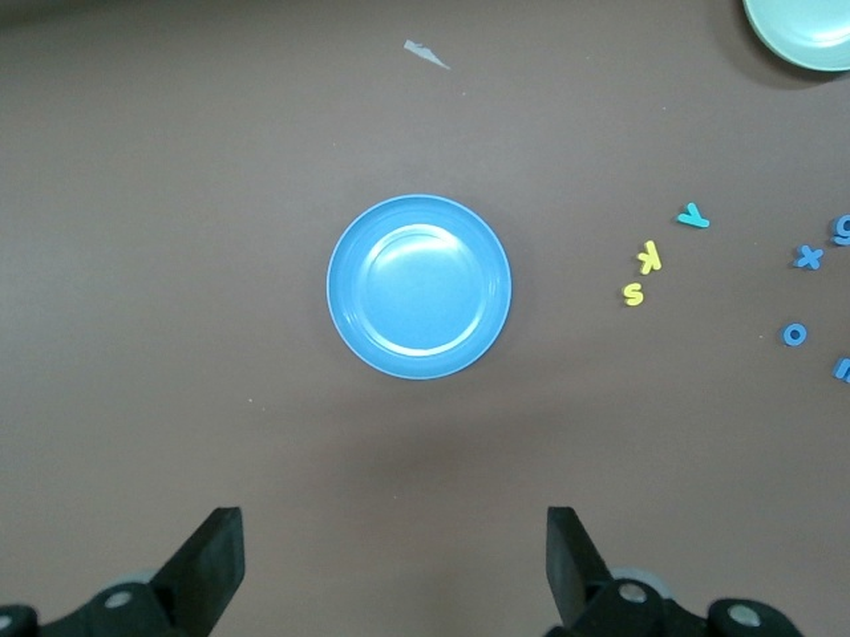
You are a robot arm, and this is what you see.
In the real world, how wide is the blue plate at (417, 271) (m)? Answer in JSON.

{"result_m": 0.196}

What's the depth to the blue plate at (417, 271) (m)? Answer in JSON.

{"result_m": 0.567}

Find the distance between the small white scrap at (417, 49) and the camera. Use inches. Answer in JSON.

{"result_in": 21.6}

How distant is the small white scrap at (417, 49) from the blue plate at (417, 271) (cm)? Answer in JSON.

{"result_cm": 23.7}

